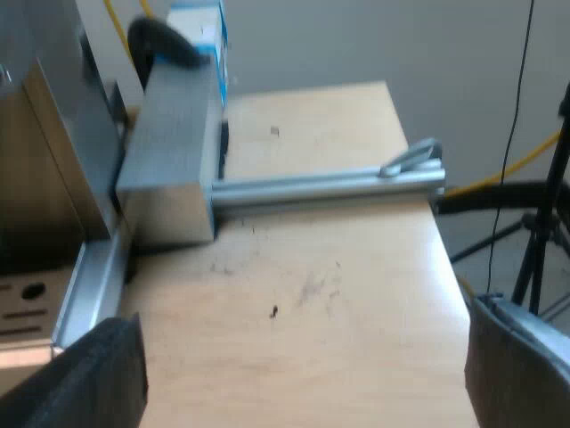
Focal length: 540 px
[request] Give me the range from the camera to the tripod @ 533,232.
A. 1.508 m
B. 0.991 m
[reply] B.
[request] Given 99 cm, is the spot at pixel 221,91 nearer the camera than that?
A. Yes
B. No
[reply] A.
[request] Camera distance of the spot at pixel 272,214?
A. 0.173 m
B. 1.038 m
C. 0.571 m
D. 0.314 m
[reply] C.
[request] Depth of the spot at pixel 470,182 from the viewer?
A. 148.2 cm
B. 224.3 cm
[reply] A.
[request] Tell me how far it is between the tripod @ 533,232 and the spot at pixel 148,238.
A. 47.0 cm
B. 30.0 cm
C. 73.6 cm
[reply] C.
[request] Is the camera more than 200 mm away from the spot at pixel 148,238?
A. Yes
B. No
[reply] A.
